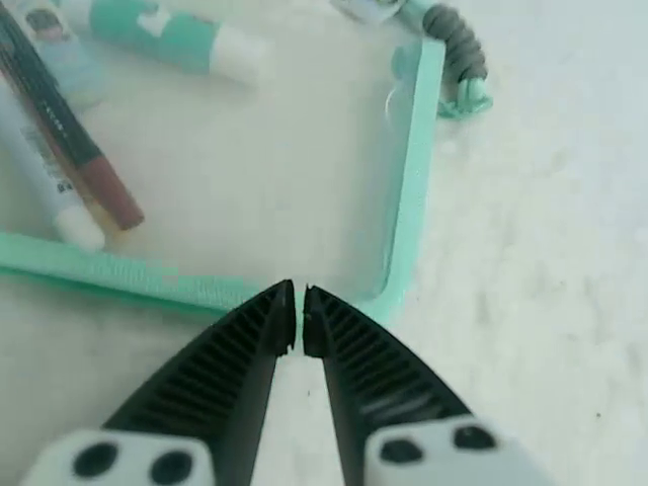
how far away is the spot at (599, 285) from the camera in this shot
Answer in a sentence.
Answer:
Seen from the camera, the spot at (599, 285) lies at a depth of 19 centimetres.
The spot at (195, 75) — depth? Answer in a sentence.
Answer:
Looking through the camera, the spot at (195, 75) is about 20 centimetres away.
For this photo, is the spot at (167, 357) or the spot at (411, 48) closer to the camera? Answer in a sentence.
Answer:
The nearer to the camera, of the spot at (167, 357) and the spot at (411, 48), is the spot at (167, 357).
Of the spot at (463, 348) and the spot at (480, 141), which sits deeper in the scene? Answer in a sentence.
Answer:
As for the spot at (463, 348) and the spot at (480, 141), the farther away is the spot at (480, 141).
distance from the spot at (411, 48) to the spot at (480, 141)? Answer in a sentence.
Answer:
The Euclidean distance from the spot at (411, 48) to the spot at (480, 141) measures 6 centimetres.
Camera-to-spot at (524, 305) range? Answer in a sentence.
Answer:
The photo places the spot at (524, 305) at a depth of 18 centimetres.
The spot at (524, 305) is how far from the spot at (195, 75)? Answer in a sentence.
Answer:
A string stretched from the spot at (195, 75) to the spot at (524, 305) would measure 17 centimetres.
